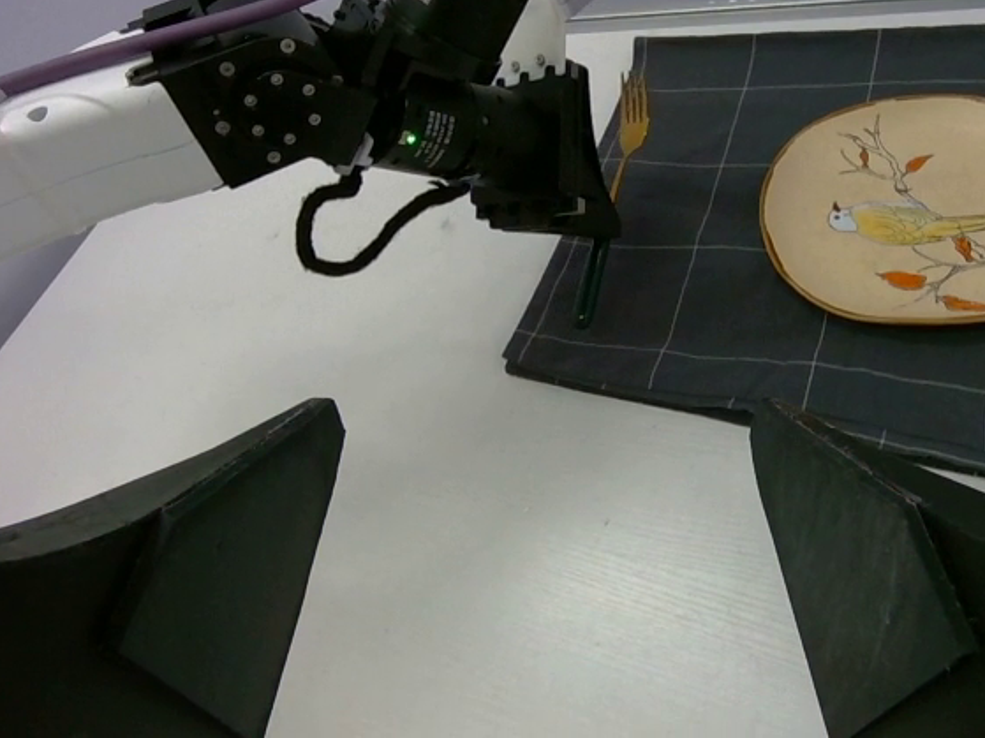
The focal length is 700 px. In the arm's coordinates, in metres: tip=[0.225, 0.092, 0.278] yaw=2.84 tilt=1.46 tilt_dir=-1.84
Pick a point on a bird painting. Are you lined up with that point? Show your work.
Bird painting: at (887, 222)
Where the gripper would land if lowered vertically: (710, 634)
Gap right in the image ~ 0.151 m
Gap up in the image ~ 0.245 m
Image right, in the arm's axes = (cos(yaw), sin(yaw)) = (cos(2.84), sin(2.84)) = (-0.955, 0.297)
Image up, in the arm's axes = (-sin(yaw), cos(yaw)) = (-0.297, -0.955)
Move = gap right * image right + gap up * image up = 0.151 * (-0.955, 0.297) + 0.245 * (-0.297, -0.955) = (-0.217, -0.189) m
Goal = tip + move = (0.225, 0.092) + (-0.217, -0.189) = (0.008, -0.097) m
Distance to move = sqrt((-0.217)**2 + (-0.189)**2) = 0.288 m
Lined up (within 0.02 m)? 0.288 >= 0.02, so no
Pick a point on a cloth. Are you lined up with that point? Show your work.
Cloth: at (698, 332)
Where the gripper would land if lowered vertically: (710, 634)
Gap right in the image ~ 0.017 m
Gap up in the image ~ 0.187 m
Image right, in the arm's axes = (cos(yaw), sin(yaw)) = (cos(2.84), sin(2.84)) = (-0.955, 0.297)
Image up, in the arm's axes = (-sin(yaw), cos(yaw)) = (-0.297, -0.955)
Move = gap right * image right + gap up * image up = 0.017 * (-0.955, 0.297) + 0.187 * (-0.297, -0.955) = (-0.072, -0.174) m
Goal = tip + move = (0.225, 0.092) + (-0.072, -0.174) = (0.153, -0.082) m
Distance to move = sqrt((-0.072)**2 + (-0.174)**2) = 0.188 m
Lined up (within 0.02 m)? 0.188 >= 0.02, so no
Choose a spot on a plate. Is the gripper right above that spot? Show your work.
Plate: at (918, 208)
Where the gripper would land if lowered vertically: (710, 634)
Gap right in the image ~ 0.173 m
Gap up in the image ~ 0.252 m
Image right, in the arm's axes = (cos(yaw), sin(yaw)) = (cos(2.84), sin(2.84)) = (-0.955, 0.297)
Image up, in the arm's axes = (-sin(yaw), cos(yaw)) = (-0.297, -0.955)
Move = gap right * image right + gap up * image up = 0.173 * (-0.955, 0.297) + 0.252 * (-0.297, -0.955) = (-0.240, -0.189) m
Goal = tip + move = (0.225, 0.092) + (-0.240, -0.189) = (-0.015, -0.097) m
Distance to move = sqrt((-0.240)**2 + (-0.189)**2) = 0.305 m
Lined up (within 0.02 m)? 0.305 >= 0.02, so no
